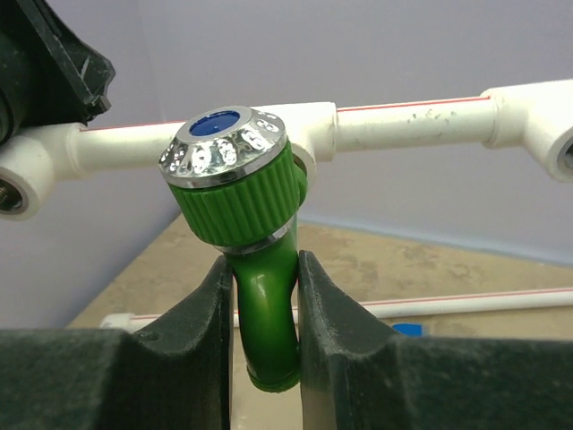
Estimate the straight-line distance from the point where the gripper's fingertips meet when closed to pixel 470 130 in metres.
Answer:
0.135

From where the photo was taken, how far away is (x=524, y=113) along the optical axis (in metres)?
0.203

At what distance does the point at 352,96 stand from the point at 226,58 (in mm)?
229

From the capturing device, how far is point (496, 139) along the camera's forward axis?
8.35 inches

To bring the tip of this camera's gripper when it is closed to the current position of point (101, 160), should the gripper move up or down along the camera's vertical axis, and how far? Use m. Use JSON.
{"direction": "up", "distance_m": 0.048}

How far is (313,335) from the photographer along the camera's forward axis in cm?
8.4

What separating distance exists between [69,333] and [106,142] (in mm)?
204

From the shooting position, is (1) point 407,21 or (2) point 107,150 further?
(1) point 407,21

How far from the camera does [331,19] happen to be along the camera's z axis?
0.578m

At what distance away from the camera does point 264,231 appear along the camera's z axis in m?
0.115

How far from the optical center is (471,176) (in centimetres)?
63.6

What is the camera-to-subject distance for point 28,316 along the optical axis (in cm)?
57.5

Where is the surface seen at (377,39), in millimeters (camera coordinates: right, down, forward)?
(131, -254, 572)

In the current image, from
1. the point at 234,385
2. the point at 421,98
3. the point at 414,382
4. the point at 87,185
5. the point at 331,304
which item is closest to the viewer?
the point at 414,382

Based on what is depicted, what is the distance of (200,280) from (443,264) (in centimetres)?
41.7

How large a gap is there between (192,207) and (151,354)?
0.070 m

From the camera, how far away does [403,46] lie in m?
0.563

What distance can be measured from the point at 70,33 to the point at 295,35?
43.4cm

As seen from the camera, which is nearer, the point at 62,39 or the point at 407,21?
the point at 62,39

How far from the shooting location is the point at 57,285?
61.9cm

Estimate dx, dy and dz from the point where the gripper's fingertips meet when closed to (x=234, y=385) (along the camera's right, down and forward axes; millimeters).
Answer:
(-62, 206, 354)

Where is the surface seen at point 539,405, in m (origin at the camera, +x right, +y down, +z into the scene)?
(0.020, 0.015, 0.031)

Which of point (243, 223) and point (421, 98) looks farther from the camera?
point (421, 98)

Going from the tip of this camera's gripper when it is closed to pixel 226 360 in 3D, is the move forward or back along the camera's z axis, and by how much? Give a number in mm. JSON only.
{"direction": "back", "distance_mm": 51}

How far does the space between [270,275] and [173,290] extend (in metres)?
0.575

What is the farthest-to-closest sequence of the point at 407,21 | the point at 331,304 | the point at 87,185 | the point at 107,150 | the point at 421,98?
the point at 87,185 > the point at 421,98 > the point at 407,21 > the point at 107,150 > the point at 331,304

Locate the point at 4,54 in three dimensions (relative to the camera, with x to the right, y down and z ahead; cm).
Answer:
(-13.9, -7.9, 18.6)
